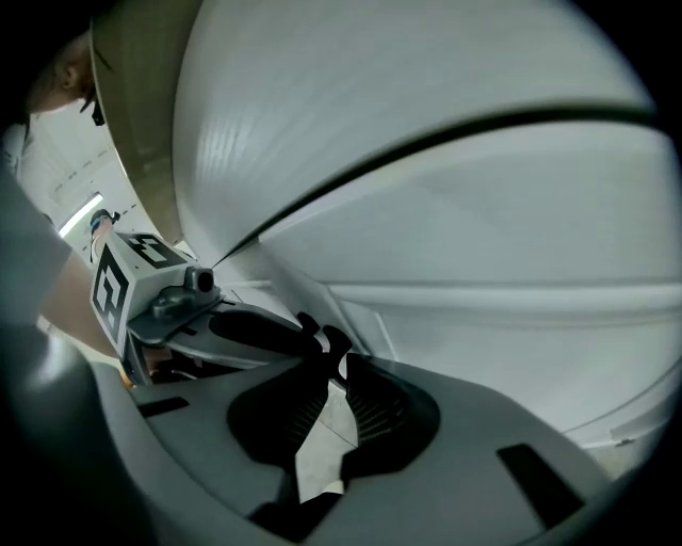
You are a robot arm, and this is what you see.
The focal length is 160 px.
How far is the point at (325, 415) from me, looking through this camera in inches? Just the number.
21.3
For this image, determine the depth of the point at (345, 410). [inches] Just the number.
20.9
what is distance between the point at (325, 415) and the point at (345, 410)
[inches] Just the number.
3.7
